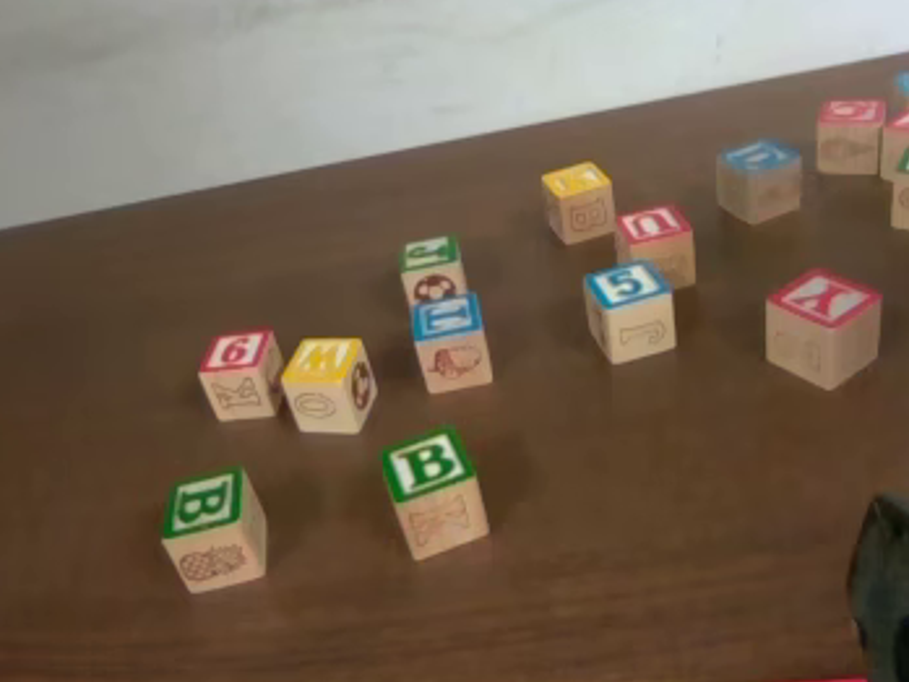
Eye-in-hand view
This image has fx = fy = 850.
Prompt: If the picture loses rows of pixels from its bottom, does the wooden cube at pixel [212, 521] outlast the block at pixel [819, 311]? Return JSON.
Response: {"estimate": "no"}

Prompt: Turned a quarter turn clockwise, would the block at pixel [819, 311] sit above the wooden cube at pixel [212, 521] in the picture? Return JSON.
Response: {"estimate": "no"}

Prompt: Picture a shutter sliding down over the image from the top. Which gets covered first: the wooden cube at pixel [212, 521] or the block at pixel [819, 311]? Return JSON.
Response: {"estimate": "the block"}

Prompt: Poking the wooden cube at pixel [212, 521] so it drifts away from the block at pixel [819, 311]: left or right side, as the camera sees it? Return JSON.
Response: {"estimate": "right"}

